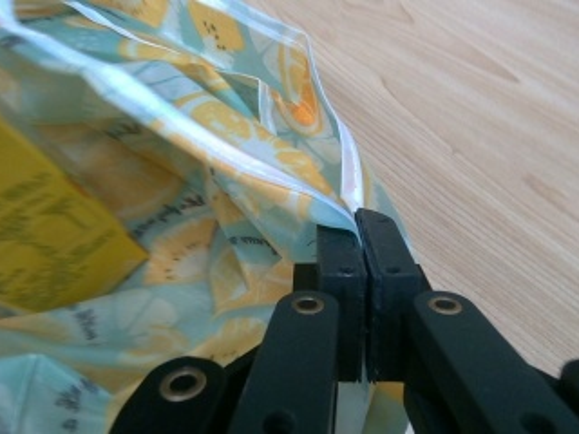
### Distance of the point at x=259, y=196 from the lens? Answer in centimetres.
10.6 cm

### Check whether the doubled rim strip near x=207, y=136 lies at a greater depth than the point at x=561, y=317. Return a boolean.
false

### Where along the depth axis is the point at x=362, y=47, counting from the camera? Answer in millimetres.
222 mm

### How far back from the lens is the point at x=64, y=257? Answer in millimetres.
134 mm

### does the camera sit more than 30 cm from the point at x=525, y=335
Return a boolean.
false

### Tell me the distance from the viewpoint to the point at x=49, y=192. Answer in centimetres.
11.4 cm

